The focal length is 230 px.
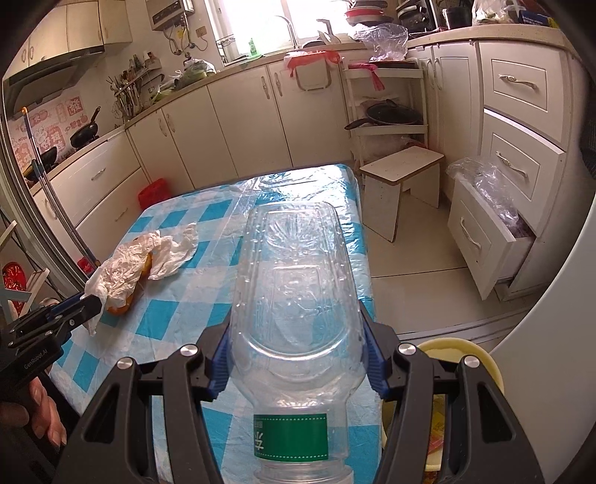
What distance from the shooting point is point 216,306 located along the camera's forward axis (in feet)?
0.763

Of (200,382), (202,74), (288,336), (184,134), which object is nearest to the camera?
(200,382)

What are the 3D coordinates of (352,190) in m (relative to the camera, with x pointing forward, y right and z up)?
(0.350, 0.087, 0.094)

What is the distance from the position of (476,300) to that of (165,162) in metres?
1.876

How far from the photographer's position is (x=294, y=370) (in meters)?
0.083

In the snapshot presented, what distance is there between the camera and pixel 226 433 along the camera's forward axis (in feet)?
0.422

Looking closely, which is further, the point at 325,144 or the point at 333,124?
the point at 325,144

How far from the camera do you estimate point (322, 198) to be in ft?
1.113

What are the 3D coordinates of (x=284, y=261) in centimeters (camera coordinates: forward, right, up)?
(10.9, -0.6, -0.6)

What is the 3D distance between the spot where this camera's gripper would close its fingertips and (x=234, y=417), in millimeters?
108

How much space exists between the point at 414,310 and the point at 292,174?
520 mm

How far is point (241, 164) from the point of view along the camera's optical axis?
135.4cm

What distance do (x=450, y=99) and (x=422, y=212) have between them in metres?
0.519

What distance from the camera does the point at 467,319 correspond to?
1.727 feet

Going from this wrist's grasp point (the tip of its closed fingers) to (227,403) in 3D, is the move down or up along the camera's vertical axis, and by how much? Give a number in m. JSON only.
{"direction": "down", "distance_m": 0.089}

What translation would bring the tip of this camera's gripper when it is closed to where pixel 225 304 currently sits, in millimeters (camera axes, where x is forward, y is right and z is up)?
(103, -79, -22)

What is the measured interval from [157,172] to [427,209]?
68.91 inches

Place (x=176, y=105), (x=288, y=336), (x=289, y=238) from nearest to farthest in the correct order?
1. (x=288, y=336)
2. (x=289, y=238)
3. (x=176, y=105)

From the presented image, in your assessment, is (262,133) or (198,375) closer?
(198,375)

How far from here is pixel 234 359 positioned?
8.7 cm

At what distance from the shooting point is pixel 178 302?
24.9 centimetres

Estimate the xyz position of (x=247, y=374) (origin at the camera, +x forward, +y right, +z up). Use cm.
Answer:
(8.4, -2.1, -5.2)

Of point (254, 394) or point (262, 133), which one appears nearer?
point (254, 394)

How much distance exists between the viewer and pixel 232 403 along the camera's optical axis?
149 mm

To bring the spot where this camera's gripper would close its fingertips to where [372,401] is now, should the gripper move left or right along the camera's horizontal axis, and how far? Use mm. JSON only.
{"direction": "right", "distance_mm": 51}

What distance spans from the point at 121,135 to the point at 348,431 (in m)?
1.885

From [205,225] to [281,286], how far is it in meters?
0.310
